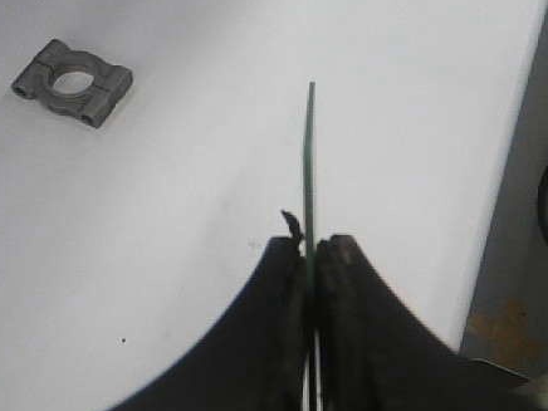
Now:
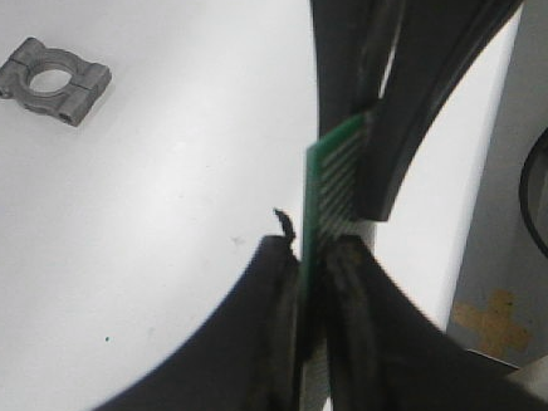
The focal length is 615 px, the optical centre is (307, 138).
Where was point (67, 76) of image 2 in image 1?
[89, 77]
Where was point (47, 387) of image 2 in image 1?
[64, 386]
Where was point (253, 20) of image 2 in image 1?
[273, 26]
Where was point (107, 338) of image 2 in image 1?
[123, 340]
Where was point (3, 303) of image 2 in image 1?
[22, 301]
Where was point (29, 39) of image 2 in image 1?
[53, 41]
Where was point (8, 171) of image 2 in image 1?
[30, 171]
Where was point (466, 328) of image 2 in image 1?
[479, 338]
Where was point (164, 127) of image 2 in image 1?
[183, 130]
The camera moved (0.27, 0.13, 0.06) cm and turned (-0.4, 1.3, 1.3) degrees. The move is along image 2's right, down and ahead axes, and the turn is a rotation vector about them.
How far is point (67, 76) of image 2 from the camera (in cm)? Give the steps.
In image 1: (89, 77)
Lens distortion: small
Corrected for the turn = (89, 77) rotated by (0.4, -1.3, -1.3) degrees = (72, 77)
Parallax in x = 72 − 67 = 5 px, too small to triangulate
Depth by eye ≈ 35.0 cm
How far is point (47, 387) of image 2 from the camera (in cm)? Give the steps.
In image 1: (64, 386)
Lens distortion: small
Corrected for the turn = (64, 386) rotated by (0.4, -1.3, -1.3) degrees = (54, 389)
Parallax in x = 54 − 47 = 7 px, too small to triangulate
Depth by eye ≈ 26.7 cm
